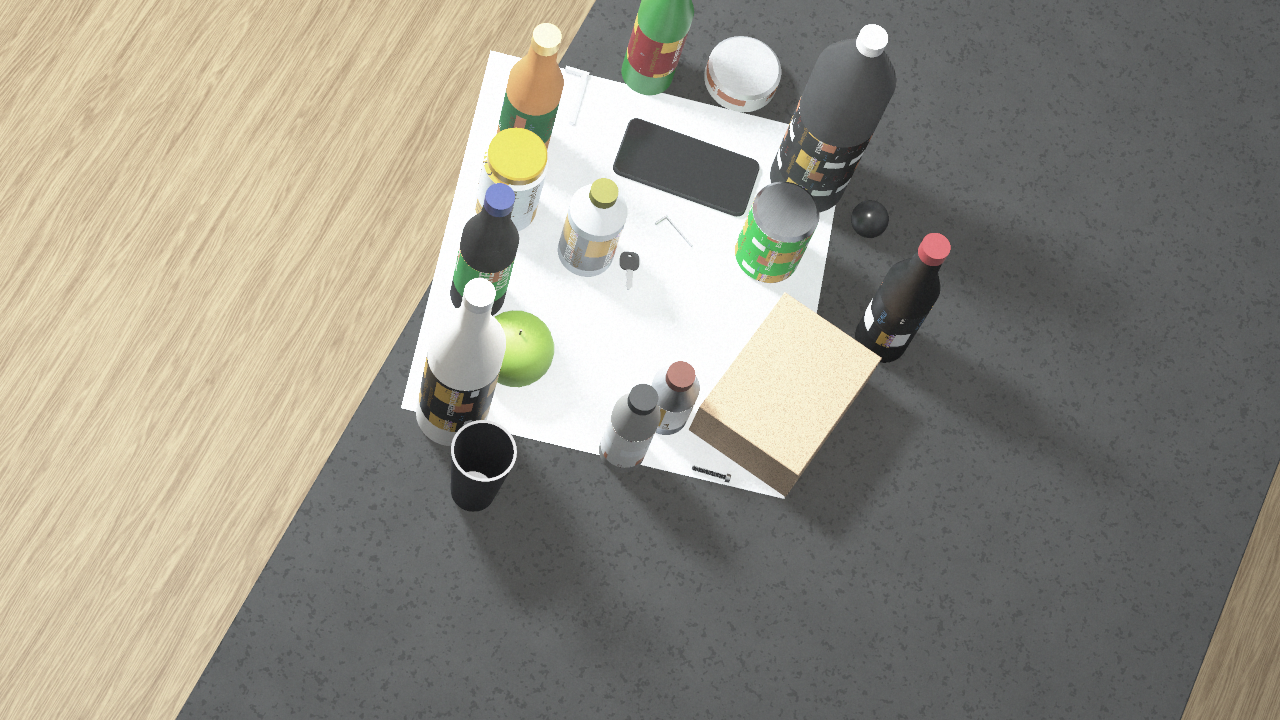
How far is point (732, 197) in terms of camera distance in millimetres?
2798

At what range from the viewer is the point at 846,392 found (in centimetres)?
265.7

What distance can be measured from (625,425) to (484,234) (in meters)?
0.24

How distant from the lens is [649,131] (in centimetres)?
281.6

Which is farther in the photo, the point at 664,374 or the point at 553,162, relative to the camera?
the point at 553,162

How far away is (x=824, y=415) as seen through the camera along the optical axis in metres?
2.64

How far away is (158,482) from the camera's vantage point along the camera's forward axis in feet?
11.37

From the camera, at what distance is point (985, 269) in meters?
2.82

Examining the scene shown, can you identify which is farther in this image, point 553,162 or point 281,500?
point 281,500

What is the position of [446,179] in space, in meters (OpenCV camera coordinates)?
(-0.290, -0.271, 3.728)

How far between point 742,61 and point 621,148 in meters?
0.18

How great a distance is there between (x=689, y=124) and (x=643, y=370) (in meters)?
0.32

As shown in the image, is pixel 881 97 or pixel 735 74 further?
pixel 735 74

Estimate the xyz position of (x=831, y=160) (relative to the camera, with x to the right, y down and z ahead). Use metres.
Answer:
(0.208, -0.217, 2.702)

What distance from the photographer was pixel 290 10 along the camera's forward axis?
3804 mm

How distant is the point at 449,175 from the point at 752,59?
3.221 ft

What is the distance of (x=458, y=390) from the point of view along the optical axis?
249.6cm
